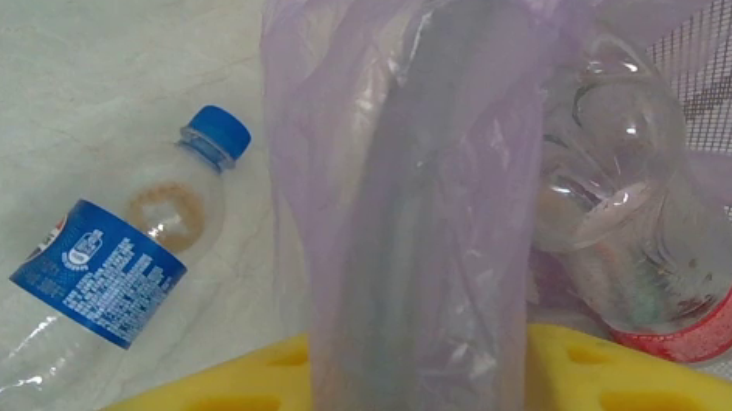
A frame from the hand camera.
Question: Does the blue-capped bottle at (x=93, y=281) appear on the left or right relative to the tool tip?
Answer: Left

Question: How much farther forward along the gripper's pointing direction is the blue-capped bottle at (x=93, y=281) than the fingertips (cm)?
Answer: 12.4 cm

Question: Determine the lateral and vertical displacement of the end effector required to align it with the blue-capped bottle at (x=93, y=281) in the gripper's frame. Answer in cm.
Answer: 13.7 cm to the left, 9.0 cm down

